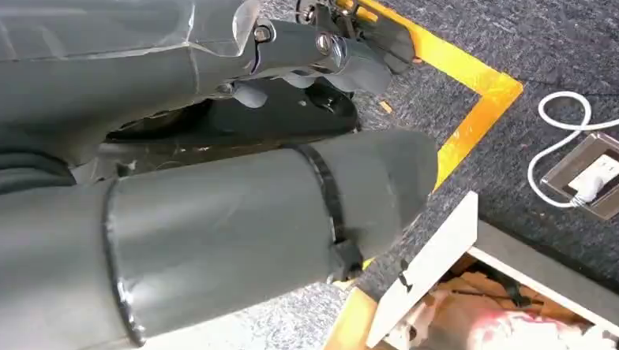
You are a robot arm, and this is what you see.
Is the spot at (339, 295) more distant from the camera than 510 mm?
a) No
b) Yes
b

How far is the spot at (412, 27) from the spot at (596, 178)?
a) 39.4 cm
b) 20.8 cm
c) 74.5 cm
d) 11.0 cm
a

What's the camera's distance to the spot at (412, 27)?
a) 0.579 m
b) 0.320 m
a

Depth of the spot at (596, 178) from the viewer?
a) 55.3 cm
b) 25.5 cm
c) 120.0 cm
a

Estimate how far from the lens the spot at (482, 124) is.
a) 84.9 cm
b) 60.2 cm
b

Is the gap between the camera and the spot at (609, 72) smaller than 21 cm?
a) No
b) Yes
a

